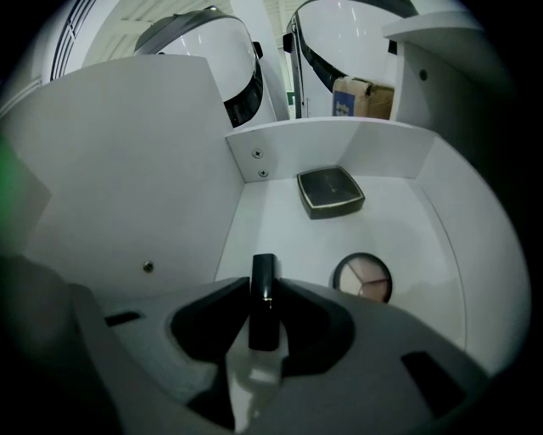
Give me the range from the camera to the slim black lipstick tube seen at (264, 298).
0.097 metres

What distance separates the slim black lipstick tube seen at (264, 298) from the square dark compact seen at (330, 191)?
0.122 metres

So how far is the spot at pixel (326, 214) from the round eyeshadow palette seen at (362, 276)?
0.067 metres

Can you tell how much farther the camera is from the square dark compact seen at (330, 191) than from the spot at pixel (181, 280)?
0.043 metres

